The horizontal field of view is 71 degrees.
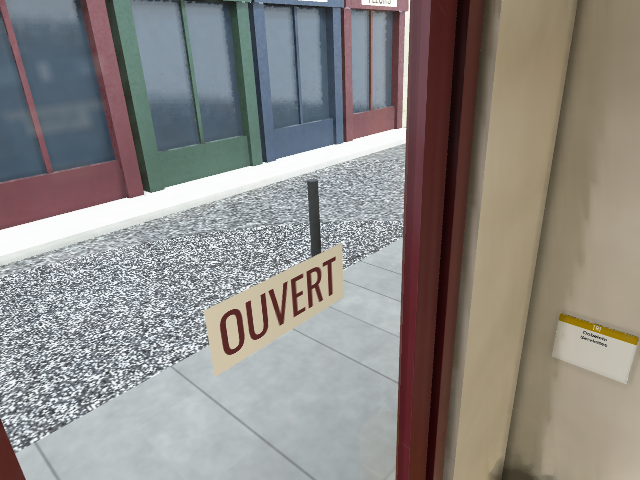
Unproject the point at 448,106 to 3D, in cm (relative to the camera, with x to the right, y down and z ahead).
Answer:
(24.0, -24.9, 82.8)

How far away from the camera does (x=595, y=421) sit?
137.2cm

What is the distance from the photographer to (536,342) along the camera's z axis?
1423mm

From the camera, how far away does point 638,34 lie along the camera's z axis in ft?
3.331

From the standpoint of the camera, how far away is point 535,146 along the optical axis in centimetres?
109.2

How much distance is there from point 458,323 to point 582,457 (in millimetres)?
821

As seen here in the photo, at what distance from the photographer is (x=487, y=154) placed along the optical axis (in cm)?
88.8

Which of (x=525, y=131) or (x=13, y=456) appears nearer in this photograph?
(x=13, y=456)

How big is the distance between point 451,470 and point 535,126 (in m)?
0.935

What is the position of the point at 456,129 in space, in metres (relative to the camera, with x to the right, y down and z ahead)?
(0.260, -0.211, 0.846)

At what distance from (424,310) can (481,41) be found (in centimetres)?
54.2

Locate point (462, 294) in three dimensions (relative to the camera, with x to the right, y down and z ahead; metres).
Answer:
(0.328, 0.126, 1.024)

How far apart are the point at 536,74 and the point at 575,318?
0.734 meters

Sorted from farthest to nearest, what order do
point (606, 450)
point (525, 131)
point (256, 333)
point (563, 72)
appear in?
1. point (606, 450)
2. point (563, 72)
3. point (525, 131)
4. point (256, 333)

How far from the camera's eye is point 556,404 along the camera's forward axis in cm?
144.3

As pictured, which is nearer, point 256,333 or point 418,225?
point 256,333

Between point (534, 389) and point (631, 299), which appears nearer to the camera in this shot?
point (631, 299)

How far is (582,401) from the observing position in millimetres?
1380

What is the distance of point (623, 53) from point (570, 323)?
0.743 metres

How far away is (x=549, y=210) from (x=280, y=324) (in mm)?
969

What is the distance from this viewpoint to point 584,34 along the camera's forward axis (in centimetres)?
108.4

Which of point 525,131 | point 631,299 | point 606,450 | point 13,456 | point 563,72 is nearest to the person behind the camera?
point 13,456

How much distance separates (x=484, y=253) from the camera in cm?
100.5
